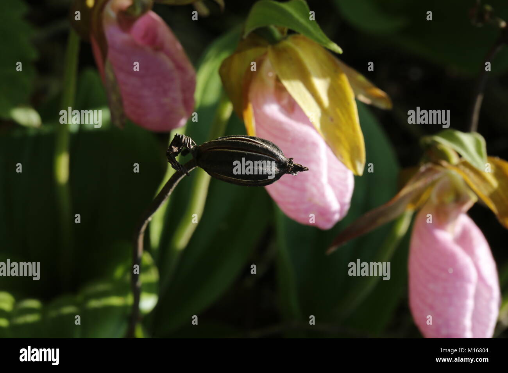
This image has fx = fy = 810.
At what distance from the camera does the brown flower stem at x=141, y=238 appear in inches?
Around 9.4 in.
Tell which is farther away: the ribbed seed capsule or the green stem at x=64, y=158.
The green stem.
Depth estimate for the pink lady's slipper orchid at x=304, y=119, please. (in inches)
Around 10.2 in.
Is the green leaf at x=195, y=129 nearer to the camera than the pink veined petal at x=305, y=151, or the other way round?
The pink veined petal.
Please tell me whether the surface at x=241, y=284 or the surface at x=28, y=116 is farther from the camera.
The surface at x=241, y=284.
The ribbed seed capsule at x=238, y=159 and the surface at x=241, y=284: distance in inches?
Around 7.0 in.
